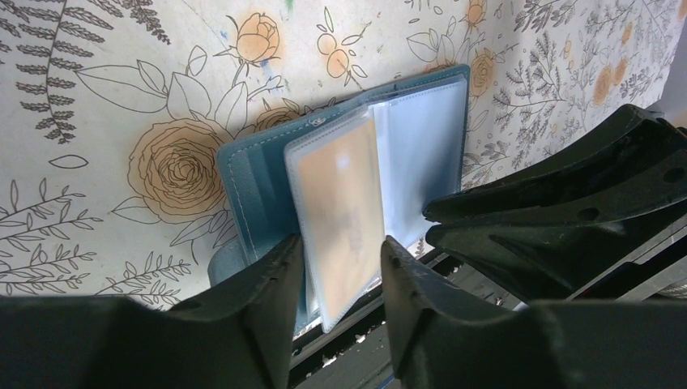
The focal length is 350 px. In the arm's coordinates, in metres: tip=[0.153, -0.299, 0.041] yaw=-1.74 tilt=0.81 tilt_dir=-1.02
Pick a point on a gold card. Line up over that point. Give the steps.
Gold card: at (337, 169)
Spot straight below the gripper: (329, 235)
Error right in the picture: about 0.005 m
Error up in the picture: about 0.029 m
Picture right, in the arm's axes = (cos(yaw), sin(yaw)) = (cos(-1.74), sin(-1.74)) = (-0.168, -0.986)
Picture up, in the arm's axes = (-sin(yaw), cos(yaw)) = (0.986, -0.168)
Move = error right * picture right + error up * picture up = 0.005 * (-0.168, -0.986) + 0.029 * (0.986, -0.168) = (0.028, -0.010) m
Target = tip + move = (0.153, -0.299) + (0.028, -0.010) = (0.181, -0.309) m
Length of the move = sqrt(0.028^2 + (-0.010)^2) = 0.030 m
Lined up before moving (within 0.02 m)? 0.030 >= 0.02, so no
